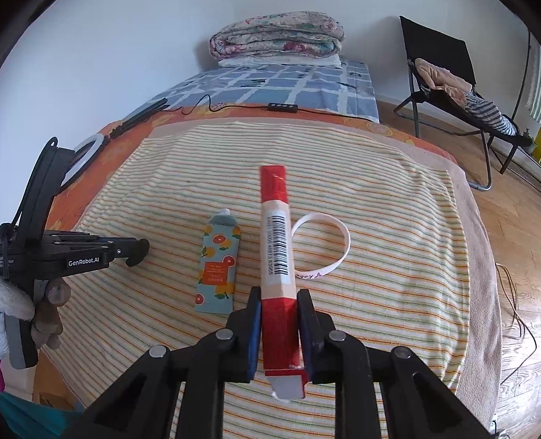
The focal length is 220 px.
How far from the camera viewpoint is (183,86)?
0.88m

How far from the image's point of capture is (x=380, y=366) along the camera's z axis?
58 millimetres

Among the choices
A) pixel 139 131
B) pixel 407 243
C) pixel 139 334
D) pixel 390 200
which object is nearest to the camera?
pixel 139 334

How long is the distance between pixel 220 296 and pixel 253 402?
10.1 centimetres

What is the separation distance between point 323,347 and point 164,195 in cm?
28.2

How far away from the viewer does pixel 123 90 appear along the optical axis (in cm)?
68.5

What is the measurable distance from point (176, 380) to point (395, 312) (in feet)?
0.62

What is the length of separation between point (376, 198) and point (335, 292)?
0.448 feet

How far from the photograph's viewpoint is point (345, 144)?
0.32 metres

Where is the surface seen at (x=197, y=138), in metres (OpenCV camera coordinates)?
(-0.132, -0.148, 0.362)

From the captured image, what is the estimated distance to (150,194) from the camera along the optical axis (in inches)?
11.21

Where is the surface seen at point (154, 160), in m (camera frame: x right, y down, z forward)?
(-0.208, -0.110, 0.343)

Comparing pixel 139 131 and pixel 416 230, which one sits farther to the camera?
pixel 139 131

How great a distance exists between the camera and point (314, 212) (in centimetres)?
24.1

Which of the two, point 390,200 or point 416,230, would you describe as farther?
point 390,200

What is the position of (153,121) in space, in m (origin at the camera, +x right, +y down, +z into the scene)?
(-0.342, -0.295, 0.528)

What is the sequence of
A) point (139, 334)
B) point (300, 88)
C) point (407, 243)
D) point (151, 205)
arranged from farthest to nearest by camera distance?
point (300, 88) > point (151, 205) > point (407, 243) > point (139, 334)

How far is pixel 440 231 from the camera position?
0.719 feet

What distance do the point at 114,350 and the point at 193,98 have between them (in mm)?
786

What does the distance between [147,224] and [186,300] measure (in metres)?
0.12

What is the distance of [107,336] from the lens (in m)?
0.16

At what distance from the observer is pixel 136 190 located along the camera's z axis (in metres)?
0.30

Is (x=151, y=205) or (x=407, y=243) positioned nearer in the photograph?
(x=407, y=243)
